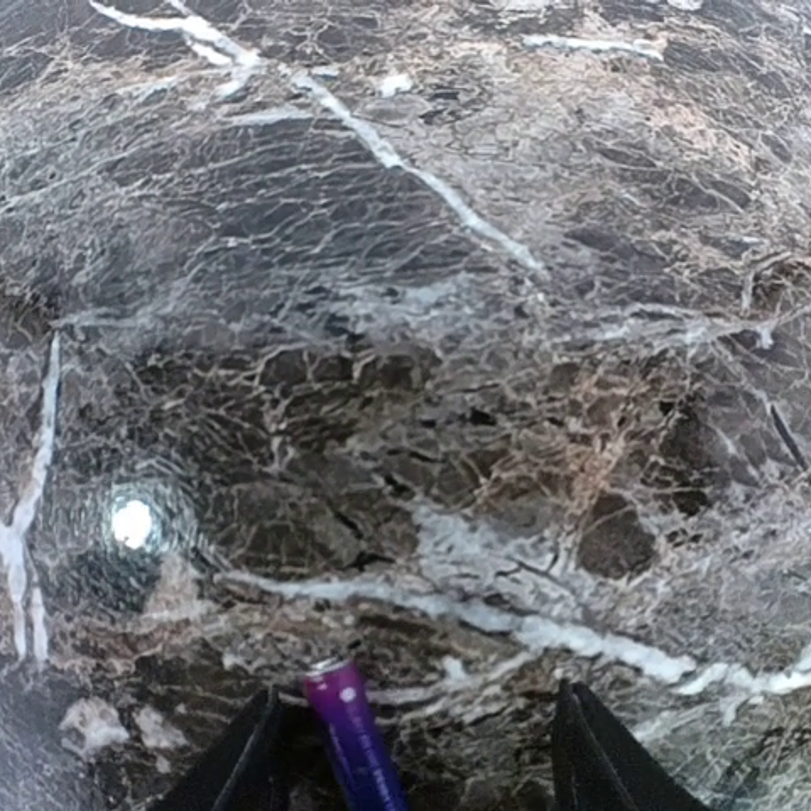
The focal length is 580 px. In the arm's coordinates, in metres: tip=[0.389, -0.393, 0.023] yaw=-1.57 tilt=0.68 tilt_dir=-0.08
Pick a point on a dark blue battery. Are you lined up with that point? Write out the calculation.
Dark blue battery: pixel (335, 693)
Going straight down, the gripper lands at: (421, 707)
Gap right in the image ≈ -0.015 m
Gap up in the image ≈ 0.004 m
Image right, in the arm's axes = (cos(yaw), sin(yaw)) = (cos(-1.57), sin(-1.57)) = (0.001, -1.000)
Image up, in the arm's axes = (-sin(yaw), cos(yaw)) = (1.000, 0.001)
Move = gap right × image right + gap up × image up = -0.015 × (0.001, -1.000) + 0.004 × (1.000, 0.001) = (0.004, 0.015) m
Target = tip + move = (0.389, -0.393) + (0.004, 0.015) = (0.393, -0.378) m
Length of the move = √(0.004² + 0.015²) = 0.016 m
Lined up (within 0.02 m)? 0.016 < 0.02, so yes
